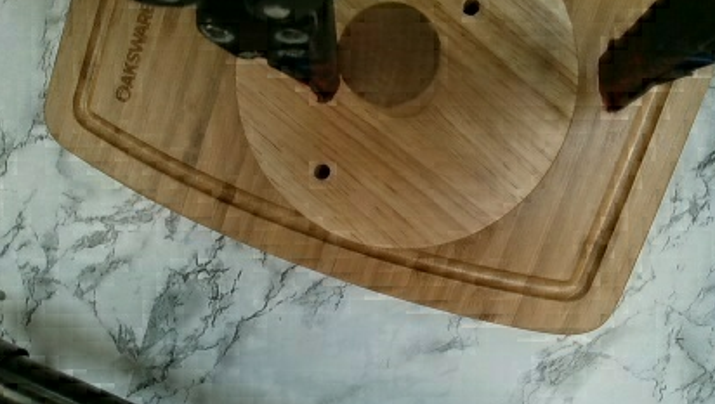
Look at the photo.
### Quick sanity check: the surface at (47, 78) more than 15 cm out from the camera? Answer yes or no.
Yes

### how far is the surface at (648, 115) from the surface at (636, 247) in real life
Reply in plain English.
Measured point to point, the surface at (636, 247) and the surface at (648, 115) are 5.8 cm apart.

### please estimate depth for the surface at (636, 247)
Reply in plain English.
Seen from the camera, the surface at (636, 247) lies at a depth of 23.7 cm.

### I want to know how far the surface at (597, 101) is from the camera. Reply in plain English.
The surface at (597, 101) appears at a camera distance of 23.4 cm.

### Range to the surface at (236, 202)? Reply in plain English.
From the viewpoint of this photo, the surface at (236, 202) is 26.3 cm away.

### distance from camera to the surface at (629, 163)? Reply in plain English.
The picture puts the surface at (629, 163) at a depth of 23.5 cm.

